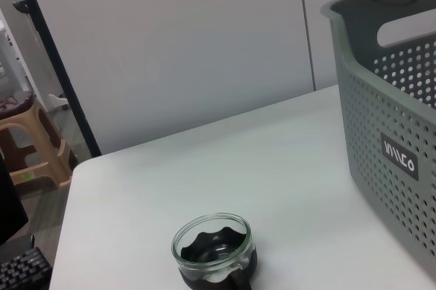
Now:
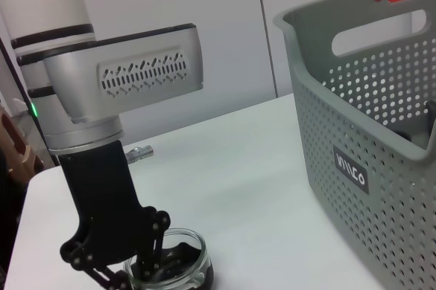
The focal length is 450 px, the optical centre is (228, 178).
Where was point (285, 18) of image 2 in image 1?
[333, 8]
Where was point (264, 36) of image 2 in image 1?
[304, 29]
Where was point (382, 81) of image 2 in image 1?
[427, 72]
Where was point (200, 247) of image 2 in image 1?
[245, 231]
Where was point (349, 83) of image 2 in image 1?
[393, 74]
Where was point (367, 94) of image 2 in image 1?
[411, 86]
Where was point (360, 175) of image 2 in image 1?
[409, 161]
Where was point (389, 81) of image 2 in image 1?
[433, 72]
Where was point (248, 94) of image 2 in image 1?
[286, 87]
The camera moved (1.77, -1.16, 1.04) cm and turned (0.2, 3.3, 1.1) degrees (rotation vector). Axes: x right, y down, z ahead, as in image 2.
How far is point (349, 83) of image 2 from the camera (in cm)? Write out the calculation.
In image 1: (393, 74)
Lens distortion: small
Without the rotation = (393, 74) rotated by (-0.2, -3.3, -1.1) degrees = (362, 75)
Shift in x = 362 - 349 = 13 px
Pixels from centre = 362 - 228 = 134 px
Depth = (focal length * move right - pixels from centre * move ahead) / shift = (450 * 1.77 - 134 * 1.04) / 13 = (796.5 - 139.36) / 13 = 657.14 / 13 = 50.5 cm
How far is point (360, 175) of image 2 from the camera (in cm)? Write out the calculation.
In image 1: (409, 161)
Lens distortion: small
Without the rotation = (409, 161) rotated by (-0.2, -3.3, -1.1) degrees = (379, 160)
Shift in x = 379 - 360 = 19 px
Pixels from centre = 379 - 228 = 151 px
Depth = (focal length * move right - pixels from centre * move ahead) / shift = (450 * 1.77 - 151 * 1.04) / 19 = (796.5 - 157.04) / 19 = 639.46 / 19 = 33.7 cm
